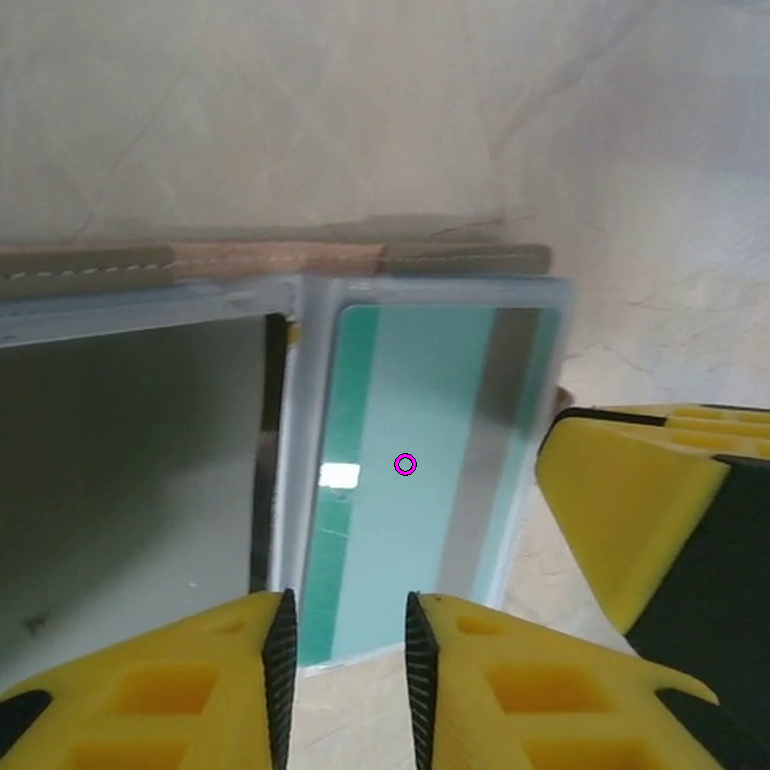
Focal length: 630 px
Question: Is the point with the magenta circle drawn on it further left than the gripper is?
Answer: No.

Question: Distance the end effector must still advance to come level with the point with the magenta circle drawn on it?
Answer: 4.6 cm.

